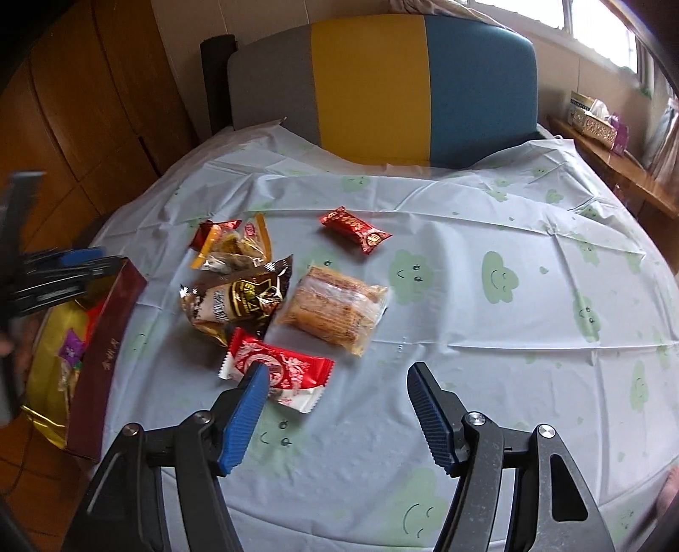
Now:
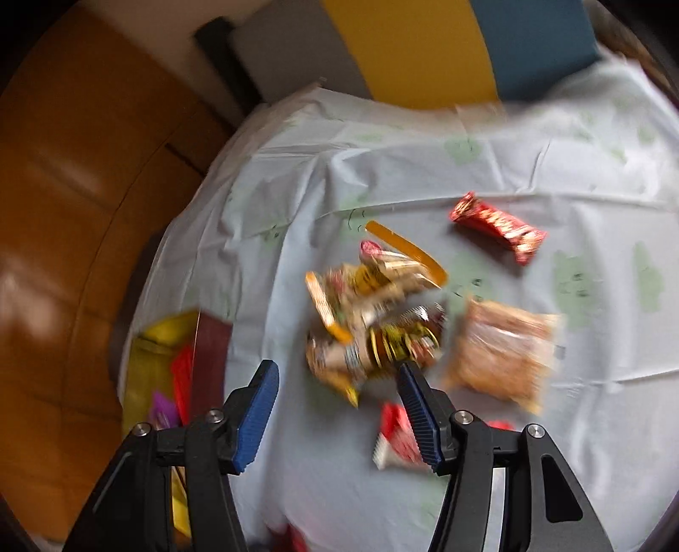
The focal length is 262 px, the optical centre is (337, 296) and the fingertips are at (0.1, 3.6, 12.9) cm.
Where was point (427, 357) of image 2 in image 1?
[273, 307]
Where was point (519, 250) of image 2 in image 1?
[364, 244]
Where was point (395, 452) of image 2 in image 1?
[236, 367]
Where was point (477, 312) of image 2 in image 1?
[313, 272]
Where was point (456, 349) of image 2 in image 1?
[293, 296]
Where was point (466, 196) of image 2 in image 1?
[338, 209]
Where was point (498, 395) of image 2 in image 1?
[323, 334]
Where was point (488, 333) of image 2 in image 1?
[318, 285]
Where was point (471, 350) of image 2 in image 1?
[301, 294]
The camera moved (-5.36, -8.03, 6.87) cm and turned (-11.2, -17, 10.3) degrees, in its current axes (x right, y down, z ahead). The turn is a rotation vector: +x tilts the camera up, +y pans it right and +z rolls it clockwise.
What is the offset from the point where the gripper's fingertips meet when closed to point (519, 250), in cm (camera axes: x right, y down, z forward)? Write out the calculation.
Same point in image 1: (364, 244)
Lens distortion: too large to triangulate
Depth: about 16.5 cm
Right of the camera: about 14.1 cm
Down from the camera: about -3.6 cm
From the fingertips = (right, down, depth) - fingertips = (14.1, -3.6, 16.5) - (0.1, 3.6, 12.9) = (14.0, -7.2, 3.6) cm
Would the fingertips close on that exact spot? no
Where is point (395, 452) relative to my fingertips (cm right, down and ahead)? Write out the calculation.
Same point in image 1: (236, 367)
Lens distortion: too large to triangulate
Depth: about 15.5 cm
Right of the camera: about 4.0 cm
Down from the camera: about 10.8 cm
From the fingertips = (right, down, depth) - fingertips = (4.0, 10.8, 15.5) - (0.1, 3.6, 12.9) = (3.9, 7.2, 2.6) cm
Would the fingertips close on that exact spot? no
